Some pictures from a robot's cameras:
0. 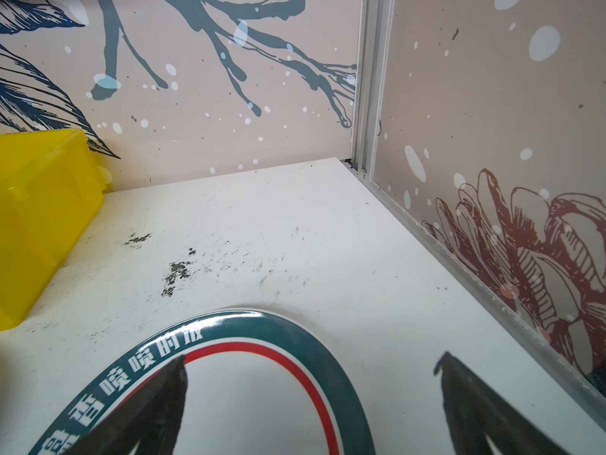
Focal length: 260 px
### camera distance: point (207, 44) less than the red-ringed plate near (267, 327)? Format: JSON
{"estimate": false}

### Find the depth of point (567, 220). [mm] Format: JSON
{"estimate_mm": 208}

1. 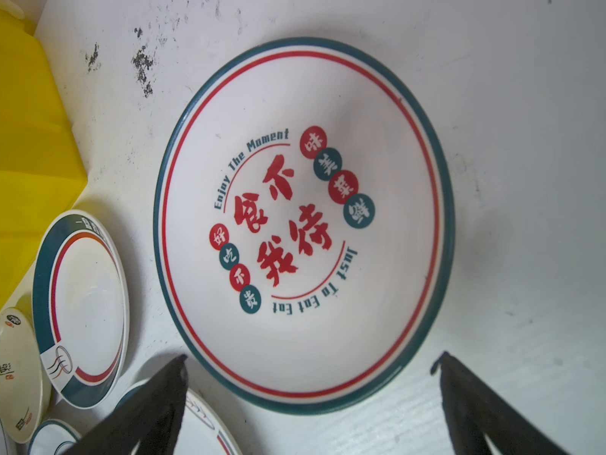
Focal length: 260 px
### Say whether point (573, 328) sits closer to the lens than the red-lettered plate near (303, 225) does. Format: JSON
{"estimate": true}

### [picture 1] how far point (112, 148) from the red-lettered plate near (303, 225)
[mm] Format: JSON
{"estimate_mm": 229}

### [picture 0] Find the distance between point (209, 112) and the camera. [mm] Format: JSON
{"estimate_mm": 427}

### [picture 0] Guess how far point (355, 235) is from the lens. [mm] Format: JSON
{"estimate_mm": 325}

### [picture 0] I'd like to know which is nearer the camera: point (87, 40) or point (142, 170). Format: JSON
{"estimate": "point (87, 40)"}

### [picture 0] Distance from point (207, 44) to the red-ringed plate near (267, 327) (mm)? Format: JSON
{"estimate_mm": 385}

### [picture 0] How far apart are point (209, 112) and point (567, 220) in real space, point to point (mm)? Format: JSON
{"estimate_mm": 472}

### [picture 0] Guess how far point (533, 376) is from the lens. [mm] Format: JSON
{"estimate_mm": 188}

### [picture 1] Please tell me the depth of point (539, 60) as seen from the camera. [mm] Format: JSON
{"estimate_mm": 108}

